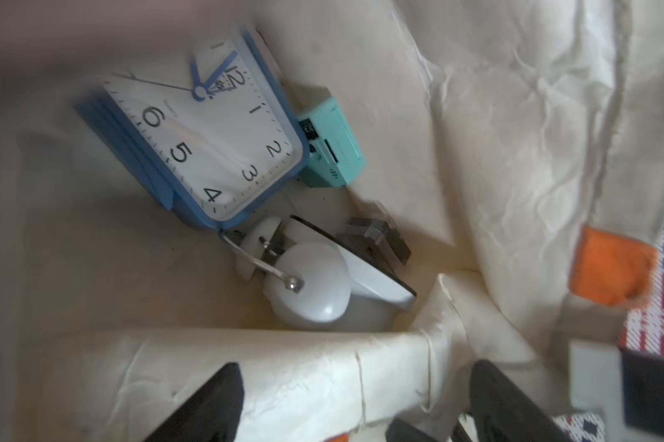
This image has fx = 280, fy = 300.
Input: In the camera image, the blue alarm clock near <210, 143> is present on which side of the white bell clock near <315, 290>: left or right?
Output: left
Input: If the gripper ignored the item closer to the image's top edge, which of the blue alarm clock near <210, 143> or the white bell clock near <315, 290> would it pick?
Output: the white bell clock
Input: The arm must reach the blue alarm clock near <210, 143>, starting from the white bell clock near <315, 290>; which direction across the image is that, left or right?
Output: left
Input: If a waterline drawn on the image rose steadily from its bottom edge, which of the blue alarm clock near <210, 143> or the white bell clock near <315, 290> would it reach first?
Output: the white bell clock
